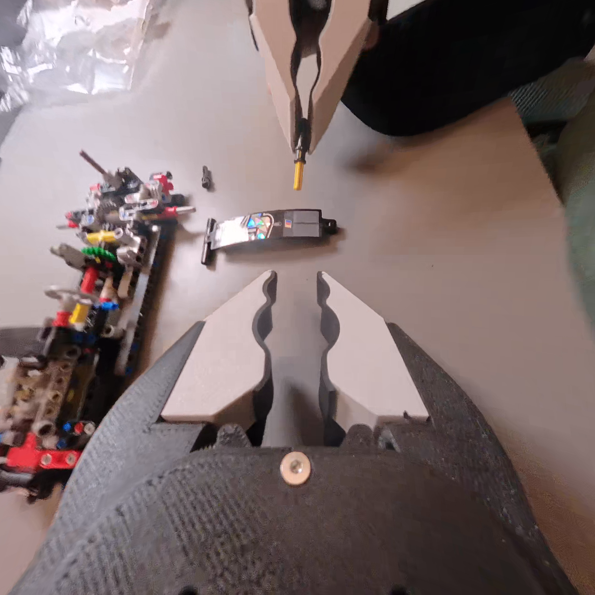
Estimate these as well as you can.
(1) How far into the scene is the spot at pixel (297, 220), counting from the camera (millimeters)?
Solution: 177 mm, roughly.
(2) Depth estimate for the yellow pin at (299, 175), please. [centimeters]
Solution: Roughly 14.7 cm from the viewpoint.
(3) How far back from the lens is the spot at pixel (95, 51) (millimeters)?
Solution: The depth is 330 mm.
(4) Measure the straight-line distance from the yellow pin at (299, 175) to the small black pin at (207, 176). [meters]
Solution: Best guess: 0.116 m.
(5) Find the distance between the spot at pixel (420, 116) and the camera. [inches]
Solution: Depth: 7.4 in.
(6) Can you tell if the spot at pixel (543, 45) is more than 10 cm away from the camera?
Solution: yep
